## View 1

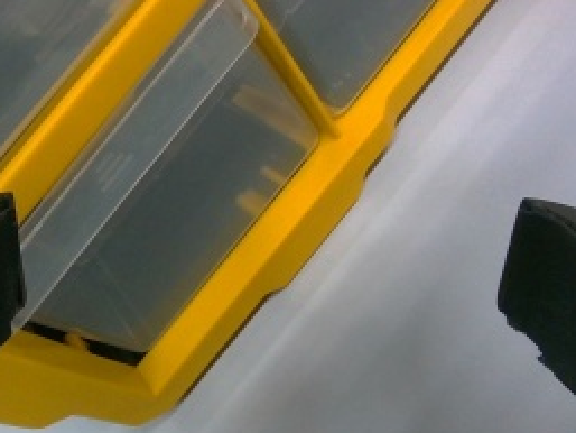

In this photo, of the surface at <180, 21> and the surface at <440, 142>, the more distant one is the surface at <440, 142>.
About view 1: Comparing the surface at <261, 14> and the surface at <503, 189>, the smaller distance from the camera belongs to the surface at <261, 14>.
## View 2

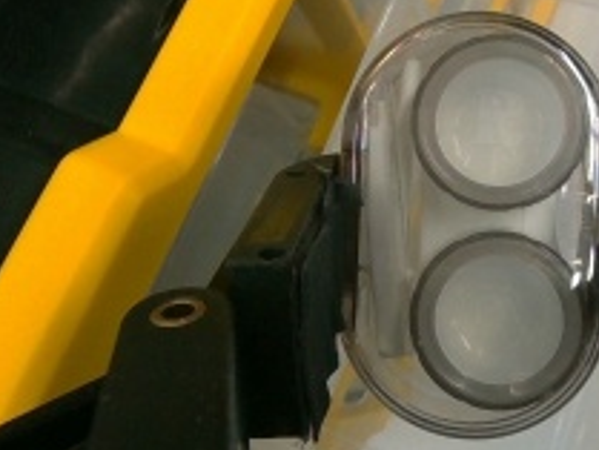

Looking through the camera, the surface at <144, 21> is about 12.3 cm away.
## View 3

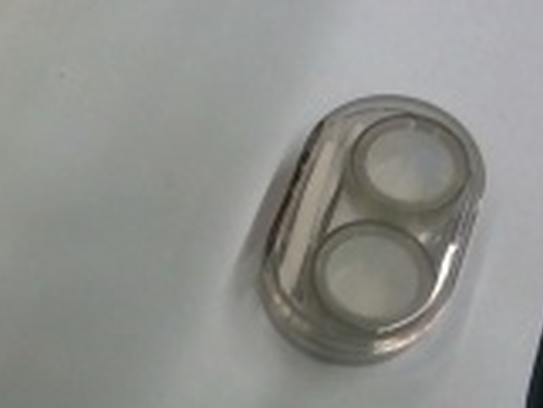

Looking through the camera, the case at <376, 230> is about 17.4 cm away.
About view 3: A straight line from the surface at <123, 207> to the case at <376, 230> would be 6.5 cm long.
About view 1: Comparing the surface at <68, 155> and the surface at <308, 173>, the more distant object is the surface at <308, 173>.
